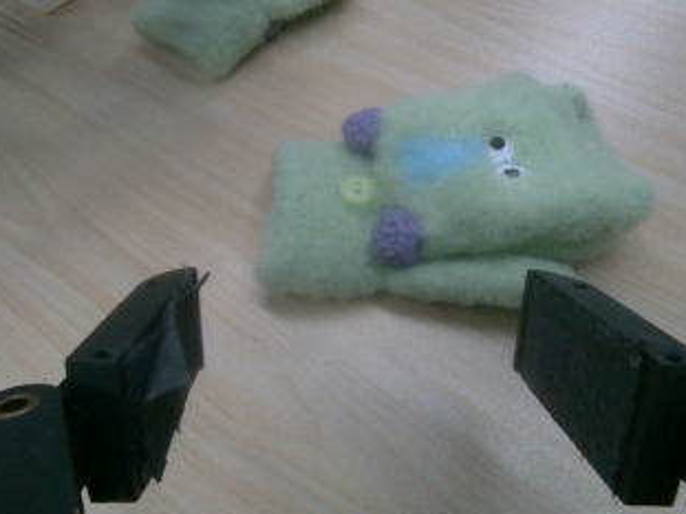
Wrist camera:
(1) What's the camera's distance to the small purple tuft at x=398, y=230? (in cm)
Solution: About 13.6 cm.
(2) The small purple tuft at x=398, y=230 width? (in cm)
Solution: About 1.4 cm.
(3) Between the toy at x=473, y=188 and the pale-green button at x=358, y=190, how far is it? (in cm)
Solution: About 3.4 cm.
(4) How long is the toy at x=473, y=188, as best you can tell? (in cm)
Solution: About 10.7 cm.
